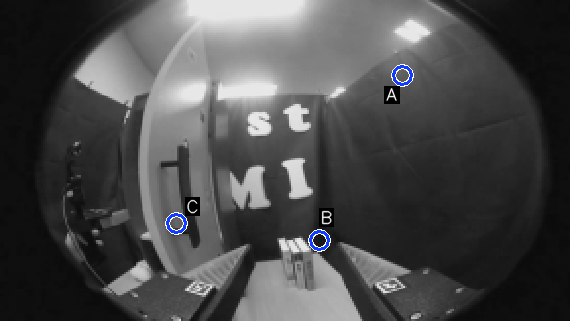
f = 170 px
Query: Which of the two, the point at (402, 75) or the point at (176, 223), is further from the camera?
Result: the point at (402, 75)
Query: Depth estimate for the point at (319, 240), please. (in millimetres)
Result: 959 mm
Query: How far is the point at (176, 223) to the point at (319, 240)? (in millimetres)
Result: 1006 mm
